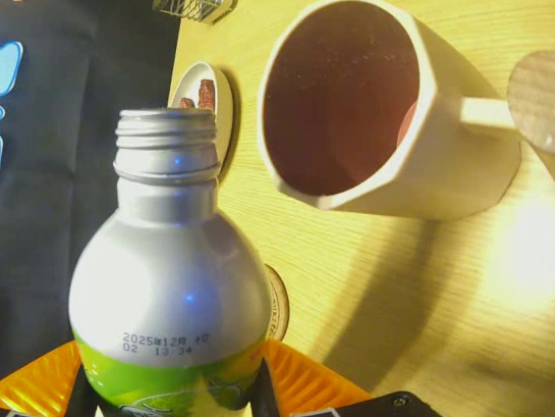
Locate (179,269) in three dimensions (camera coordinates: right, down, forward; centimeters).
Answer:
(-2.3, 1.7, 7.8)

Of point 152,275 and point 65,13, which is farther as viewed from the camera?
point 65,13

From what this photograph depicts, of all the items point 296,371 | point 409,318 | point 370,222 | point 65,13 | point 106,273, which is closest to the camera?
point 106,273

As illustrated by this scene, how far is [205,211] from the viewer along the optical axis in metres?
0.086

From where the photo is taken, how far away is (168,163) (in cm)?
7.5

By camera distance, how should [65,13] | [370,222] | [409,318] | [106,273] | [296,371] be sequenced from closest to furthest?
1. [106,273]
2. [296,371]
3. [409,318]
4. [370,222]
5. [65,13]

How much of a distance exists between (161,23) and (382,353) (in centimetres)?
79.6

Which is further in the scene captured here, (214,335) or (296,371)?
(296,371)

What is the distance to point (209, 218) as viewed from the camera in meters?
0.088

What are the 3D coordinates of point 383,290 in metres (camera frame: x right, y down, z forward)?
(0.075, 0.061, 0.214)

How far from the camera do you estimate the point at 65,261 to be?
0.590 m

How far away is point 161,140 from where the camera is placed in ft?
0.243

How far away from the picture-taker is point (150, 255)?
0.252 ft

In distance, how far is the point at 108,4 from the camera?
551 millimetres

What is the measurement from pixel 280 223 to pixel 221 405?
0.228 meters

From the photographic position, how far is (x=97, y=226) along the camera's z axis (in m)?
0.618

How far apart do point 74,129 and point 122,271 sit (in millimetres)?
642

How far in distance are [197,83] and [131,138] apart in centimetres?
45.1

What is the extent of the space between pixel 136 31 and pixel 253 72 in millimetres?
428

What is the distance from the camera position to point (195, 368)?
7.9cm

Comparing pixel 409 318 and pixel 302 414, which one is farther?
pixel 409 318

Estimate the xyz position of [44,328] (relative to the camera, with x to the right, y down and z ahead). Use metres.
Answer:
(-0.508, 0.329, 0.578)

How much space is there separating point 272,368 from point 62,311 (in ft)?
2.303
